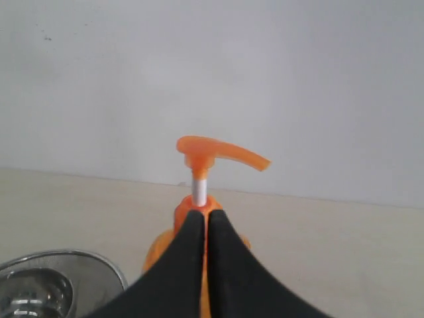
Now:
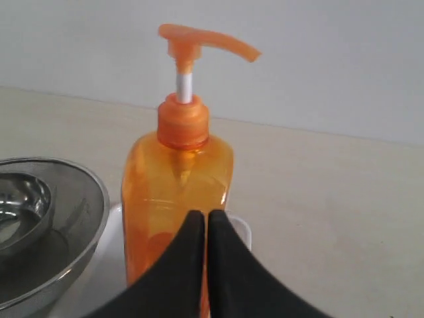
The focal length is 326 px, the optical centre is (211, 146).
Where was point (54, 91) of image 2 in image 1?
[78, 178]
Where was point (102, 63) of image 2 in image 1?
[122, 149]
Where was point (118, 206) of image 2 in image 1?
hidden
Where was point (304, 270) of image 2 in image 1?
out of view
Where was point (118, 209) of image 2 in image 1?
hidden
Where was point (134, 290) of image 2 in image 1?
on the gripper
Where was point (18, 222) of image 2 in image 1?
out of view
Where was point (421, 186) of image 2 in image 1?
out of view
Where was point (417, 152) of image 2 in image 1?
out of view
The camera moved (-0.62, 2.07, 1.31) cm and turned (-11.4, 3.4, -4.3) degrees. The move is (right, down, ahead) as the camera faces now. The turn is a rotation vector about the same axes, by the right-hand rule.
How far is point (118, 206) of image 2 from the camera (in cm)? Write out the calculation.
Same point in image 1: hidden, so can't triangulate
Depth ≈ 45.2 cm
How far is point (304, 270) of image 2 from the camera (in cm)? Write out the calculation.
Same point in image 1: out of view, so can't triangulate
Depth ≈ 40.4 cm
